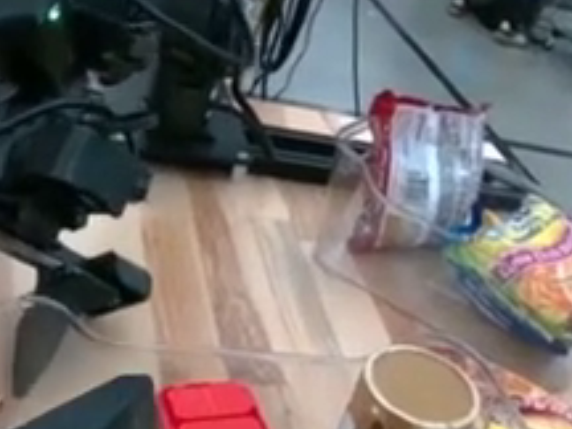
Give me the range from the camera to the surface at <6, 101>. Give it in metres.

That's 0.516 m.

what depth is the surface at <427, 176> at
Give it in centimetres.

Close to 72.2 cm.

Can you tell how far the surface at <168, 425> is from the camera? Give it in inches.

The camera is 15.2 in from the surface at <168, 425>.

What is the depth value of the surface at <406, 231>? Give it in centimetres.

Around 71.2 cm.

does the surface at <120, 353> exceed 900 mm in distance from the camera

No.

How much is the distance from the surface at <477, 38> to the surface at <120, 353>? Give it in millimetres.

My estimate is 4757 mm.

